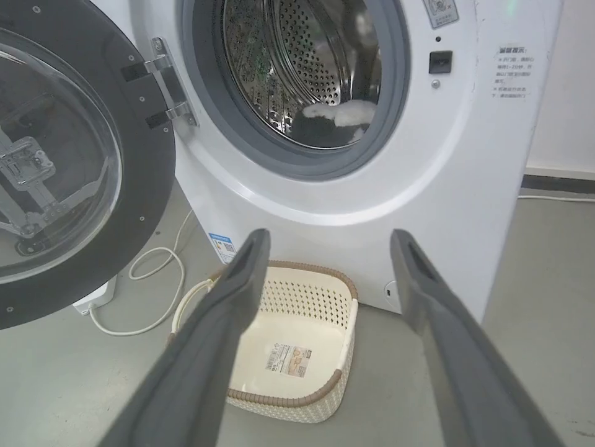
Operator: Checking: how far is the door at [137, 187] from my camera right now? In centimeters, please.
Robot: It's roughly 49cm from the lens.
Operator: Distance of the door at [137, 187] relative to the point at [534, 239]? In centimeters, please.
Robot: roughly 85cm
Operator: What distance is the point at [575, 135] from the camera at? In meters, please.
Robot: Maybe 0.68m.
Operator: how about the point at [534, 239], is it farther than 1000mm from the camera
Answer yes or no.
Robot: No.
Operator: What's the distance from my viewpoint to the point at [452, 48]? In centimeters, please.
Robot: Approximately 29cm.
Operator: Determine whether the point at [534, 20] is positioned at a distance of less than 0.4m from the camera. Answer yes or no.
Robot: Yes.
